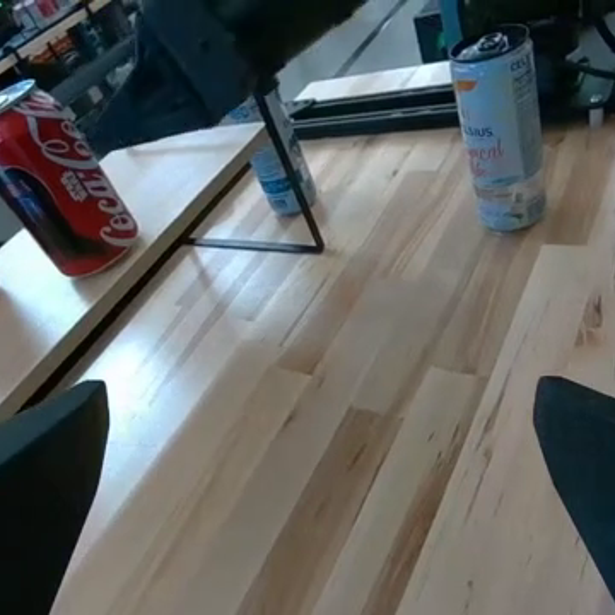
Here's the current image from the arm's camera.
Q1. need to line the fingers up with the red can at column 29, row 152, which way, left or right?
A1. left

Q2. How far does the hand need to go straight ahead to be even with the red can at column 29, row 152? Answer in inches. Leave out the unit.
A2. 9.8

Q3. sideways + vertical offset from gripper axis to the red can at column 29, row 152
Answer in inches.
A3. left: 6.2, up: 1.3

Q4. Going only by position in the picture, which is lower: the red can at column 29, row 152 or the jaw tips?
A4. the jaw tips

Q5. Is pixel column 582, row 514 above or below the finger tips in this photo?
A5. below

